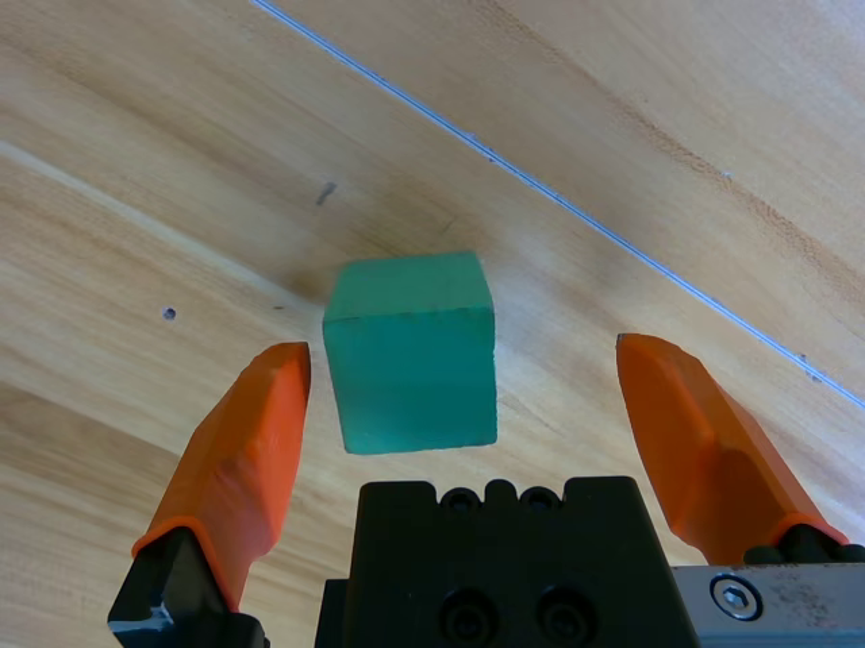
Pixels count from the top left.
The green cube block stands 4cm high.
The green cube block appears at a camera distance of 13cm.
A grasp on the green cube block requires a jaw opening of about 4cm.
